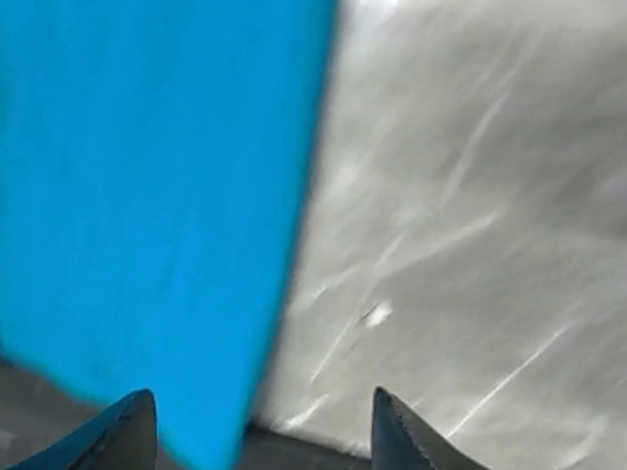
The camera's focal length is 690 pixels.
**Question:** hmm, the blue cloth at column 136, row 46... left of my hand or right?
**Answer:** left

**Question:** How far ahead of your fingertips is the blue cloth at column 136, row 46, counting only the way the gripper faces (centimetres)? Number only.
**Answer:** 9.5

